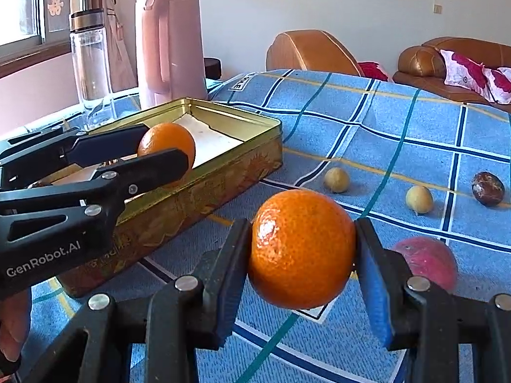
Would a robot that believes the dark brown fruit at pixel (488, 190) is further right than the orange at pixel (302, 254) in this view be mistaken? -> no
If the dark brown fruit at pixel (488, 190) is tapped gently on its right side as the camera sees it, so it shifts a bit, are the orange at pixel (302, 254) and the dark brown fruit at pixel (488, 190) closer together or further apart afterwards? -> closer together
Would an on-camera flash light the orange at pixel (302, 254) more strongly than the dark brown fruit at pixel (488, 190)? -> yes
